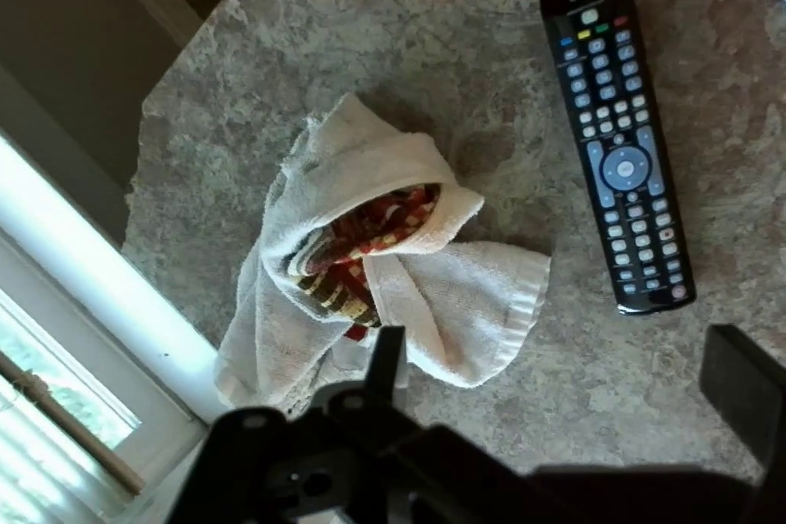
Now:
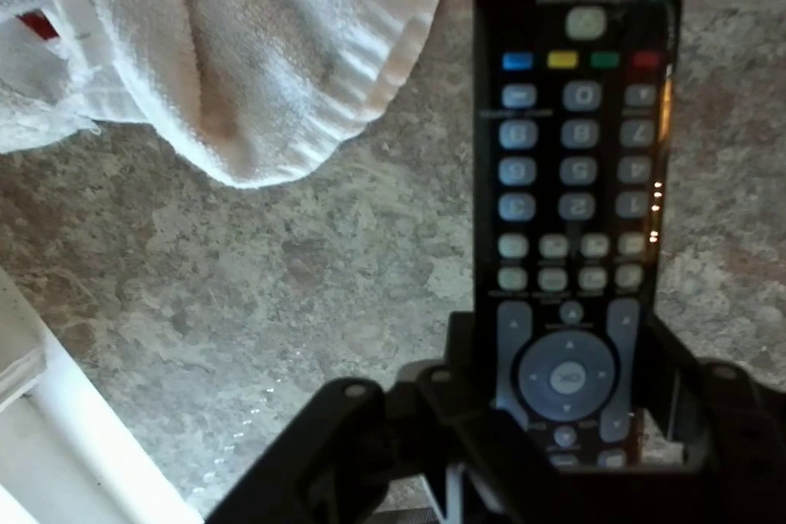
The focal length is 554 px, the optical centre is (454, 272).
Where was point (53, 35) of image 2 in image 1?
[363, 337]
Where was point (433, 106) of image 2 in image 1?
[563, 309]
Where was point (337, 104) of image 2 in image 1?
[515, 331]
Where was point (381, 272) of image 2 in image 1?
[558, 407]
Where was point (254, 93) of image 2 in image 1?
[470, 337]
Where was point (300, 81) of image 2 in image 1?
[493, 326]
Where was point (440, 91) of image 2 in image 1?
[564, 300]
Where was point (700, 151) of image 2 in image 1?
[727, 288]
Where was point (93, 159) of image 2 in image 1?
hidden
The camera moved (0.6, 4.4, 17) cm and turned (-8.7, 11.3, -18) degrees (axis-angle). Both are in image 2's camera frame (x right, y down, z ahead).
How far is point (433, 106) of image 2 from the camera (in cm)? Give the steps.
In image 1: (563, 309)
Lens distortion: small
Corrected for the turn = (563, 309) rotated by (8.7, -11.3, 18) degrees = (450, 240)
Parallax in y = 240 - 106 = 134 px
Pixels from centre = 240 - 272 = -32 px
Depth = (focal length · move down - pixels from centre · move ahead) / parallax = (554 · 4.4 - (-32) · 17) / 134 = (2437.6 - (-544)) / 134 = 2981.6 / 134 = 22.3 cm
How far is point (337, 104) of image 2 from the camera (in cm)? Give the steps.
In image 1: (515, 331)
Lens distortion: small
Corrected for the turn = (515, 331) rotated by (8.7, -11.3, 18) degrees = (399, 247)
Parallax in y = 247 - 104 = 143 px
Pixels from centre = 247 - 272 = -25 px
Depth = (focal length · move down - pixels from centre · move ahead) / parallax = (554 · 4.4 - (-25) · 17) / 143 = (2437.6 - (-425)) / 143 = 2862.6 / 143 = 20.0 cm
